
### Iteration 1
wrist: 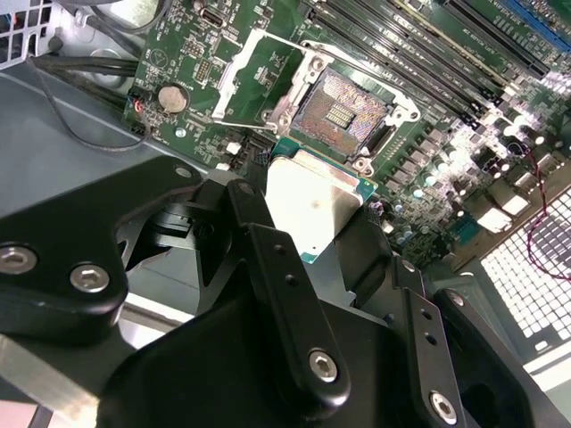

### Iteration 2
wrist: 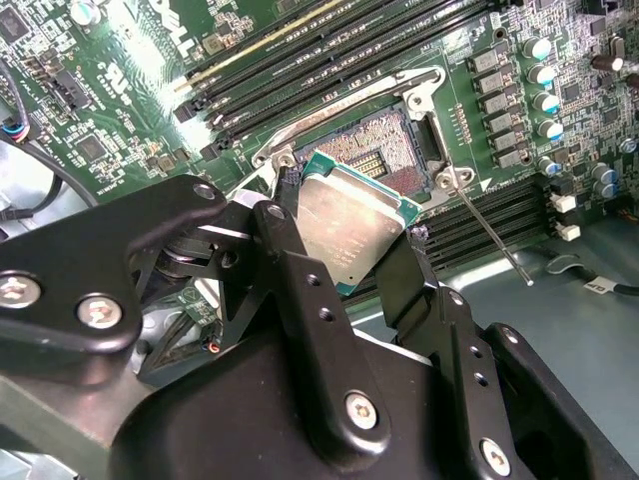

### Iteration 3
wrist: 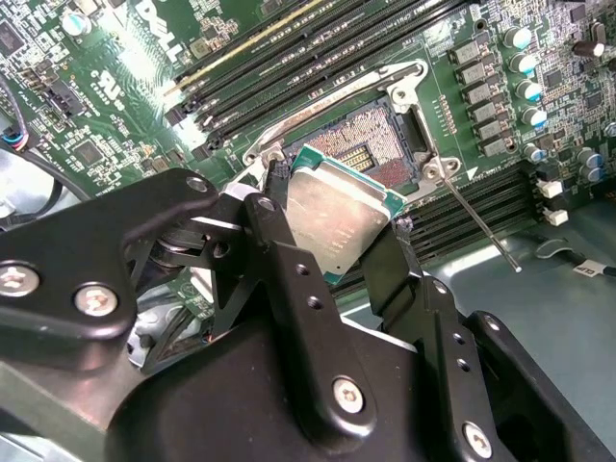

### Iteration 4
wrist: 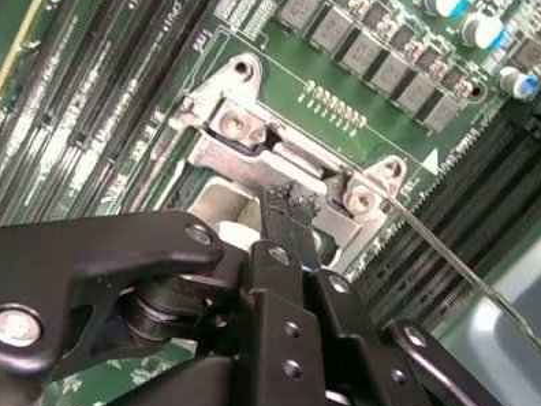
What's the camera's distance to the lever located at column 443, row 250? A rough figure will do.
Around 14 centimetres.
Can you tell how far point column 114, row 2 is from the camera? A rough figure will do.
Around 14 centimetres.
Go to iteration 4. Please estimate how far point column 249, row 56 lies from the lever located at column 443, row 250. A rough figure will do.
Around 7 centimetres.
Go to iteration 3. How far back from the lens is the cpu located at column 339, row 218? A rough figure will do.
Around 15 centimetres.
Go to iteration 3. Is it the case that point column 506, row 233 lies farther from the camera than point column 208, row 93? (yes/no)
Yes.
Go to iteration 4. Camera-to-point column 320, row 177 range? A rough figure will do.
Around 16 centimetres.
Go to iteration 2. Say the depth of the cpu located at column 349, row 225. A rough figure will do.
Around 15 centimetres.
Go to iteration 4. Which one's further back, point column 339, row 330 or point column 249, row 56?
Point column 249, row 56.
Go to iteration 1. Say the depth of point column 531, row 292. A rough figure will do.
Around 25 centimetres.
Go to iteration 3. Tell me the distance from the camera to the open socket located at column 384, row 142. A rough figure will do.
Around 20 centimetres.
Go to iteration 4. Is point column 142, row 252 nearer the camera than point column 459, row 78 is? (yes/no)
Yes.
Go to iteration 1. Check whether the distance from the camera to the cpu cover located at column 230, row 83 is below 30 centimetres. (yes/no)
Yes.
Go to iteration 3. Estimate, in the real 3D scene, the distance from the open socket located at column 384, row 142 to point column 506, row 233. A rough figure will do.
Around 10 centimetres.
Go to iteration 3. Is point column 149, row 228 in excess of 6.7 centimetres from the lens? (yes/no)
Yes.
